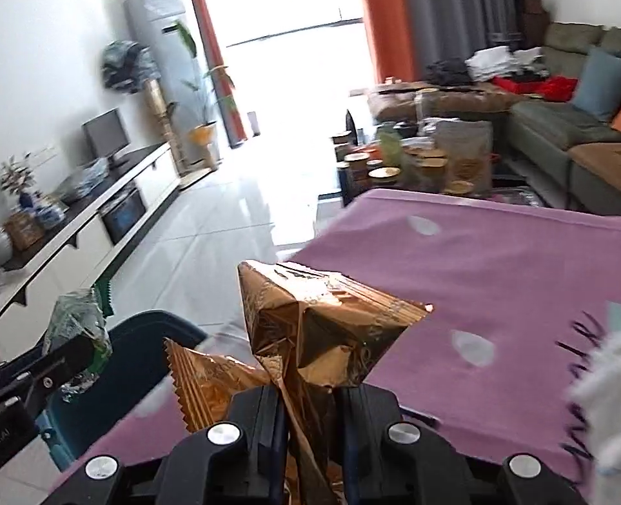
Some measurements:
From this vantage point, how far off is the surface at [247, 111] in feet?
12.7

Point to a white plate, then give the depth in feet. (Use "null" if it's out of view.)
null

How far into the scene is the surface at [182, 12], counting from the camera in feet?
9.4

